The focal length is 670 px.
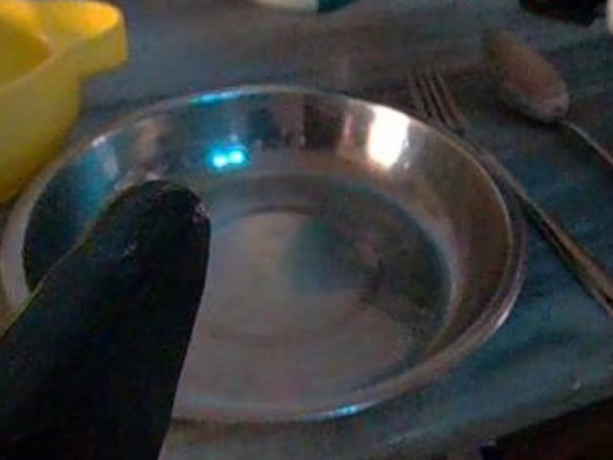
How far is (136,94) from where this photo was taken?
324 mm

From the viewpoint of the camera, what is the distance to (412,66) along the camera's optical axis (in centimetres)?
35.5

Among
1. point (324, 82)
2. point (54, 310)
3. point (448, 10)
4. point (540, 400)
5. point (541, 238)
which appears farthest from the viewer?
point (448, 10)

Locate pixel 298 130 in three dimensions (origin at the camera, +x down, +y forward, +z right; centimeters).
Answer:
(-4.1, 27.2, -0.3)

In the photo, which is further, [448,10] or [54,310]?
[448,10]

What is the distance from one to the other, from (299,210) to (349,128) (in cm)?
4.1

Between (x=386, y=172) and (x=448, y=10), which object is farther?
(x=448, y=10)

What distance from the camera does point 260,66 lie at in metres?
0.351

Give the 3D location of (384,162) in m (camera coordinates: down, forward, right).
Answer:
(-0.027, 0.264, 0.032)

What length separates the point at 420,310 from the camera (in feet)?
0.726

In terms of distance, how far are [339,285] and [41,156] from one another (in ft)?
0.386

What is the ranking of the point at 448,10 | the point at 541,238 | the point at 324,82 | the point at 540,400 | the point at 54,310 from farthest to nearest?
the point at 448,10 → the point at 324,82 → the point at 541,238 → the point at 540,400 → the point at 54,310

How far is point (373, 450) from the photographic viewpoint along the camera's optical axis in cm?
18.8

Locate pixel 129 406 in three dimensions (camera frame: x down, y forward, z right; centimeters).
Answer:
(1.9, 7.7, -1.9)

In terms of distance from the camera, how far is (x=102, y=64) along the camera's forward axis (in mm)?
257

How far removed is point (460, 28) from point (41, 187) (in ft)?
0.889

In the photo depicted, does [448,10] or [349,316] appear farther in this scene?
[448,10]

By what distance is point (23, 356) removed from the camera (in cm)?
6.5

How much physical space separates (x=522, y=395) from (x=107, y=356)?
160 mm

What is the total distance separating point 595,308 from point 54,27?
23.6 cm

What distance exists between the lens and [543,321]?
0.719 ft

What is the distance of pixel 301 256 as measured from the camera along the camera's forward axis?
9.49 inches

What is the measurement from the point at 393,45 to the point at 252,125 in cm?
14.2
